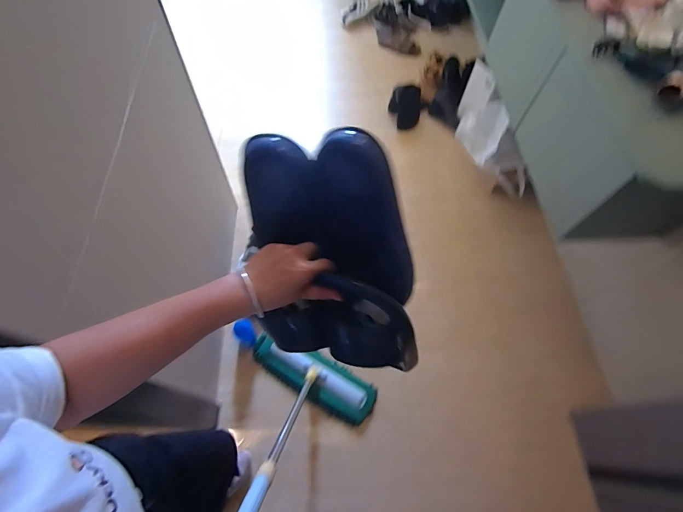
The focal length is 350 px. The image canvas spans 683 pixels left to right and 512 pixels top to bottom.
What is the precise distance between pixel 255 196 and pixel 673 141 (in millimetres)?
1067

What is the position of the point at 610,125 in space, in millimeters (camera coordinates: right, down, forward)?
(758, -368, 998)

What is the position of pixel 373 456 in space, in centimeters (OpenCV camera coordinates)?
(11.4, 71.3, 125.8)

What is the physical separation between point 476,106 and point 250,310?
170.3 cm

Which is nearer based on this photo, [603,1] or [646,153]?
[646,153]

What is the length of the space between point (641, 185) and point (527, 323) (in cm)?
77.9

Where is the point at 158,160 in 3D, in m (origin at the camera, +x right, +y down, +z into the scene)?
(-0.418, -0.219, 0.811)

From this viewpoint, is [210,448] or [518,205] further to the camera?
[518,205]

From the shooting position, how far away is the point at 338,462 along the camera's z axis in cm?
123.7

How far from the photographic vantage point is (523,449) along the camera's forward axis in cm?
131.1

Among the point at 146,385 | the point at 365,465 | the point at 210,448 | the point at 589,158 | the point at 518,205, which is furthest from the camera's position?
the point at 518,205

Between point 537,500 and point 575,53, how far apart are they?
1.494 metres

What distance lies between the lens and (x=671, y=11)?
1010mm

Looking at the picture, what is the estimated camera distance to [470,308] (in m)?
1.605

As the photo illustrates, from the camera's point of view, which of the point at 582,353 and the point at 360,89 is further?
the point at 360,89

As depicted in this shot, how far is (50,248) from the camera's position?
0.801 metres

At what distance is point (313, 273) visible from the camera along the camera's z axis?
1.374 feet

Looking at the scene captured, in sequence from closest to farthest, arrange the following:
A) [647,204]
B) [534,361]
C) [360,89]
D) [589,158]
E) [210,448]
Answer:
[210,448]
[647,204]
[589,158]
[534,361]
[360,89]

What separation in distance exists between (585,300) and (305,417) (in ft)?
3.808

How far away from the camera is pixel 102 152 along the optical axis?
2.354 ft

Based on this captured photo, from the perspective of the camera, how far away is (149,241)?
3.005 feet

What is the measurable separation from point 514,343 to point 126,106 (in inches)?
59.86

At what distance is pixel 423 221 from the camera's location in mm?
1849
